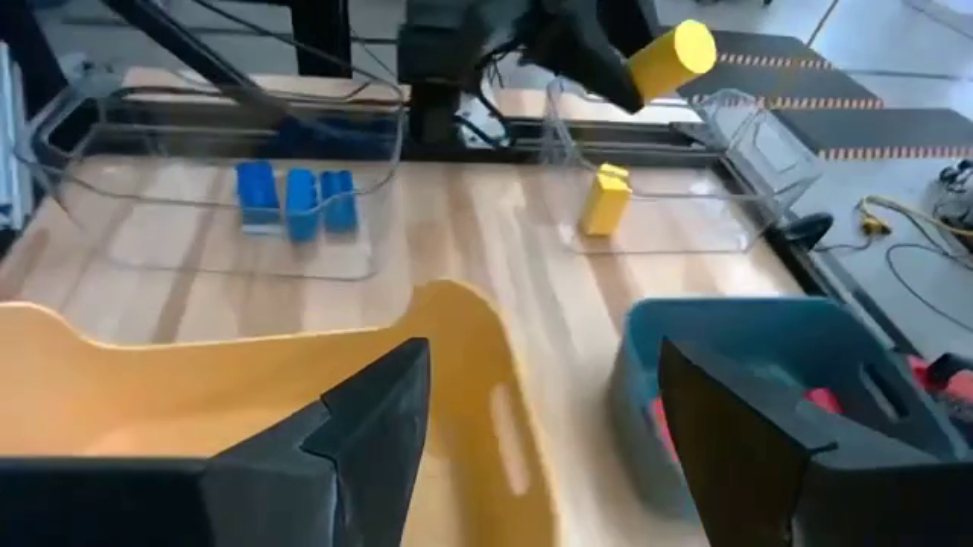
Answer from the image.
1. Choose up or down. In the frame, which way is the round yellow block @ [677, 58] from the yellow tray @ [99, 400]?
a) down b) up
b
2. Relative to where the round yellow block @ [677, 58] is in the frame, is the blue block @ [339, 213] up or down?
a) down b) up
a
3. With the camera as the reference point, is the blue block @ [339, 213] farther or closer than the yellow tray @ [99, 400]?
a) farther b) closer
a
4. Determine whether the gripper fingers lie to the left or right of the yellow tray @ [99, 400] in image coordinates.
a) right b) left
a
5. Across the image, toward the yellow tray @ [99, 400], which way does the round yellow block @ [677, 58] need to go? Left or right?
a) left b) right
a
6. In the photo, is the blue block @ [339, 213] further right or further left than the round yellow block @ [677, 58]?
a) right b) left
b
